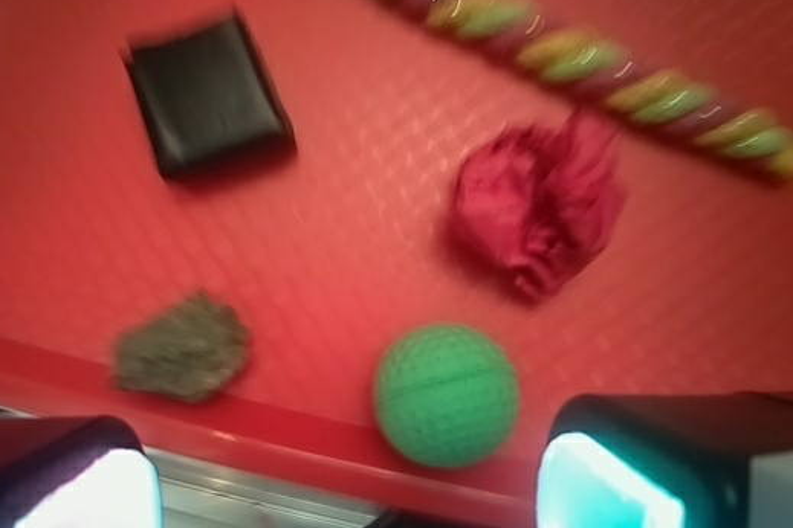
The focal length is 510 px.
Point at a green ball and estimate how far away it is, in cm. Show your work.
Location: (446, 394)
Opposite edges: (375, 396), (518, 396)
Apparent span = 518 - 375 = 143 px
Physical span ≈ 4.1 cm
Depth = focal length × physical span / apparent span = 510 × 4.1 / 143 = 14.6 cm
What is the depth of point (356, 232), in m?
0.17
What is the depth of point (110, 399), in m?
0.16
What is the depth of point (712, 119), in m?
0.16
